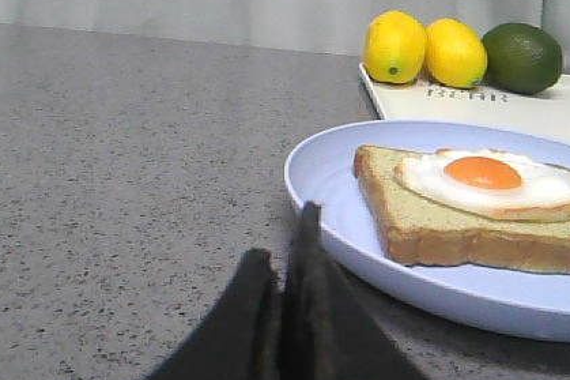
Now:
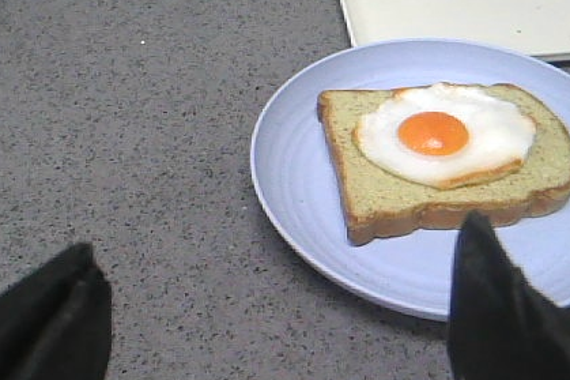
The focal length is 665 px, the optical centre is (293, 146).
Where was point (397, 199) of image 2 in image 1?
[445, 222]
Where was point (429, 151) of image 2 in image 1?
[480, 185]
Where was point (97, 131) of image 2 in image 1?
[118, 161]
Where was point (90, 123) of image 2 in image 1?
[112, 155]
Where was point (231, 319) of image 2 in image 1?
hidden
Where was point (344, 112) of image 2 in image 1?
[385, 161]
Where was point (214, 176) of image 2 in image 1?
[237, 205]
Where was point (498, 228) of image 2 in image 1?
[559, 274]
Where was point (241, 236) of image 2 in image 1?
hidden
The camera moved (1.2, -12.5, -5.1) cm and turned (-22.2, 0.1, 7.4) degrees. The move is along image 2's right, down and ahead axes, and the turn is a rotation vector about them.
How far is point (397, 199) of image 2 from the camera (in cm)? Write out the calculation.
In image 1: (445, 222)
Lens distortion: small
Without the rotation = (445, 222) rotated by (22.2, -0.1, -7.4) degrees = (441, -61)
Parallax in y = -61 - 199 = -260 px
Pixels from centre = -61 - 146 = -207 px
Depth = (focal length * move down - pixels from centre * move ahead) / parallax = (665 * (-12.5) - (-207) * (-5.1)) / (-260) = (-8312.5 - 1055.7) / (-260) = -9368.2 / (-260) = 36.0 cm
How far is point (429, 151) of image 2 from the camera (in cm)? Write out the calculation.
In image 1: (480, 185)
Lens distortion: small
Without the rotation = (480, 185) rotated by (22.2, -0.1, -7.4) degrees = (477, -107)
Parallax in y = -107 - 151 = -258 px
Pixels from centre = -107 - 146 = -253 px
Depth = (focal length * move down - pixels from centre * move ahead) / parallax = (665 * (-12.5) - (-253) * (-5.1)) / (-258) = (-8312.5 - 1290.3) / (-258) = -9602.8 / (-258) = 37.2 cm
